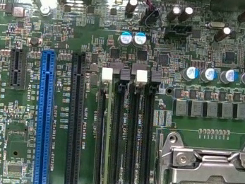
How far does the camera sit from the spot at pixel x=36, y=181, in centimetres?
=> 17.2 centimetres
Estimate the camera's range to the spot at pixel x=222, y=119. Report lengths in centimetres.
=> 19.9 centimetres
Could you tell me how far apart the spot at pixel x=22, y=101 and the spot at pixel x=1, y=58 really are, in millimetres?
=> 33 millimetres
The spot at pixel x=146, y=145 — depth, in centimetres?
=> 19.0 centimetres
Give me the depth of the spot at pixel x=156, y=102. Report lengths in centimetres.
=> 19.4 centimetres
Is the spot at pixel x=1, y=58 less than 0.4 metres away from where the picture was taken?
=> yes
